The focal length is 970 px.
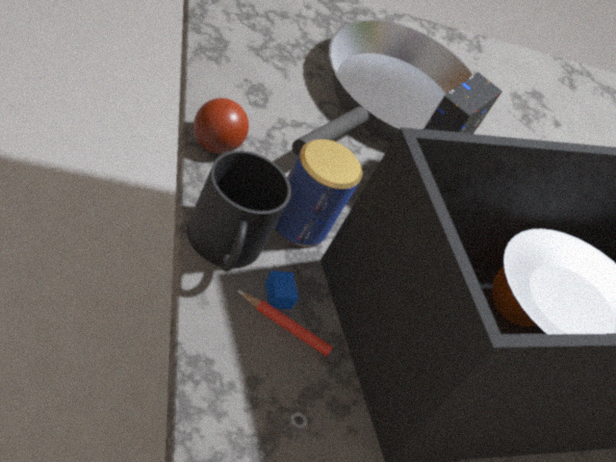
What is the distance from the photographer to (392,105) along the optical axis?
1364 millimetres

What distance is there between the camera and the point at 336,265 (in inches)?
42.87

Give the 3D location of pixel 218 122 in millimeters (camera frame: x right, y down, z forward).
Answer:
(-105, -126, 1128)

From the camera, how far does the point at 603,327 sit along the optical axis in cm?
108.7

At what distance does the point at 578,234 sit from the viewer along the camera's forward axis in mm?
1202

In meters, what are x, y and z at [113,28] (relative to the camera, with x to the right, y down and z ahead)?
(-0.486, -0.505, 2.406)

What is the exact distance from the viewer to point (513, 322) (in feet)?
3.781

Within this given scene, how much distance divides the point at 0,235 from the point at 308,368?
1.060m

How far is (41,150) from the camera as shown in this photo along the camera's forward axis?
2062 millimetres

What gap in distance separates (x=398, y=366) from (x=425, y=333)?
0.060 meters

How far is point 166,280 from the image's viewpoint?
1.962 m

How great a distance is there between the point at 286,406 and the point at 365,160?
1.348 feet

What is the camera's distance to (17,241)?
1.888m

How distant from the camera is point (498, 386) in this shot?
0.890 metres

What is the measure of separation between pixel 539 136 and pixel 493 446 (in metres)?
0.599

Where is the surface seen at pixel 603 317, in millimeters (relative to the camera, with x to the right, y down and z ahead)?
(332, 97, 1100)
